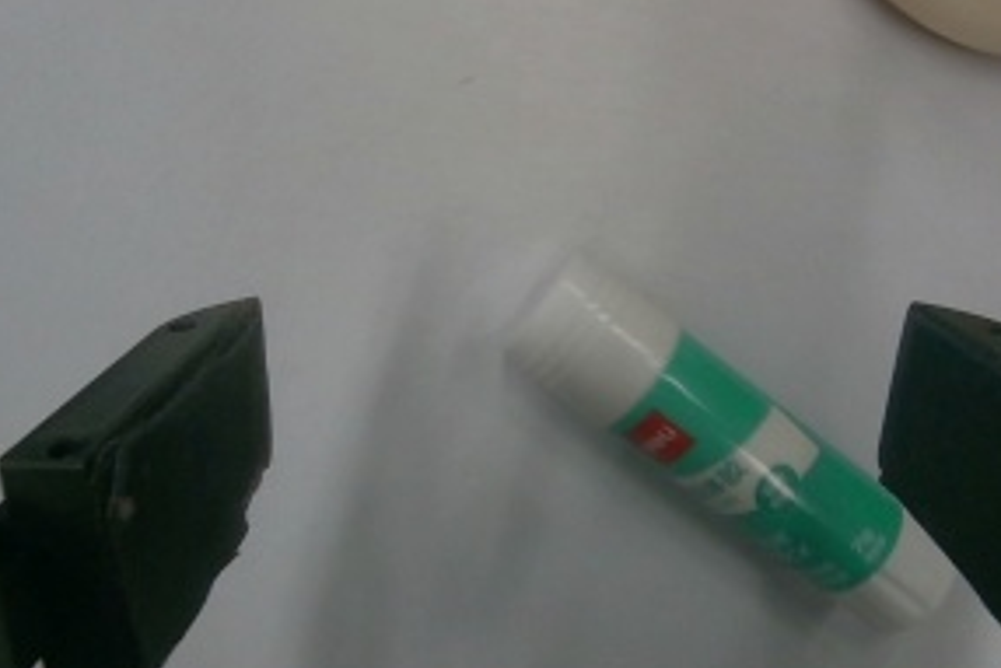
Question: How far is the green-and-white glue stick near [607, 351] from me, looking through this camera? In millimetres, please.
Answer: 138mm.

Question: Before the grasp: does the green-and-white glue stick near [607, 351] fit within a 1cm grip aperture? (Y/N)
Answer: N.

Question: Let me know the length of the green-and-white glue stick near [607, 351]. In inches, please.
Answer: My estimate is 3.8in.

